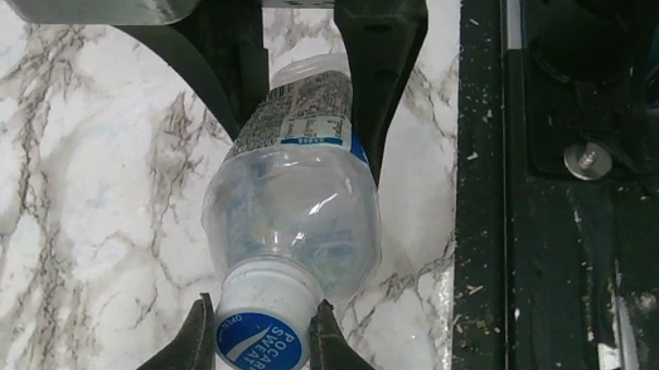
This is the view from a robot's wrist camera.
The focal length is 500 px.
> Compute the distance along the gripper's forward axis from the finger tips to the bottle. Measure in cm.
3.1
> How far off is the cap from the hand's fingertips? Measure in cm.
1.6
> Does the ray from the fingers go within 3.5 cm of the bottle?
yes
